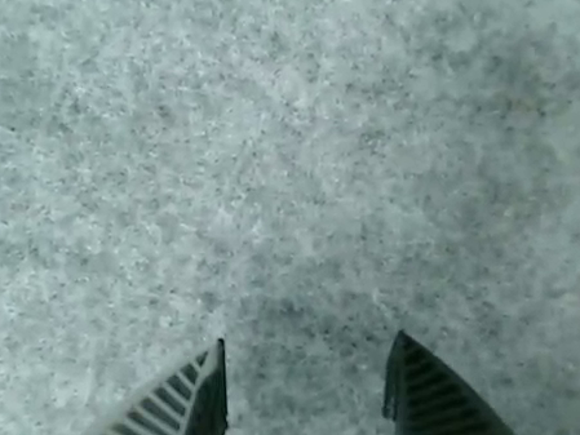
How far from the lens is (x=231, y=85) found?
126 mm

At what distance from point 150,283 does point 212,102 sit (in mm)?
40

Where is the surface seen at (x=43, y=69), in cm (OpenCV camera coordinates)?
(-5.1, -3.1, 12.3)

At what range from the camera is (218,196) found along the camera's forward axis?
0.410 feet

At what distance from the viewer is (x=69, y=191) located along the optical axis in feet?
0.40

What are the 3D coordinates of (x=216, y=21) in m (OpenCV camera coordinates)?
(-0.016, -0.041, 0.127)

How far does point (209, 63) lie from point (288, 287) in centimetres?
5.0

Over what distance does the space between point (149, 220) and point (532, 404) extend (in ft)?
0.30

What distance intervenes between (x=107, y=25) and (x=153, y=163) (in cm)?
3.0

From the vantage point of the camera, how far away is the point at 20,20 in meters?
0.12

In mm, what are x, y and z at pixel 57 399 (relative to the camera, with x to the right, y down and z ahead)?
(-48, 38, 119)

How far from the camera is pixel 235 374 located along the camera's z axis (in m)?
0.12

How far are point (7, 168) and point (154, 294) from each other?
40 mm

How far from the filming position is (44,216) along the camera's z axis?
0.399 ft

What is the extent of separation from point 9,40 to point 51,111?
0.02 meters

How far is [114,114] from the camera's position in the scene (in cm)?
12.4

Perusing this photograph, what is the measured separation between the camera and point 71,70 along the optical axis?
12.4 centimetres

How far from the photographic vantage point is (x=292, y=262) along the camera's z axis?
125 millimetres
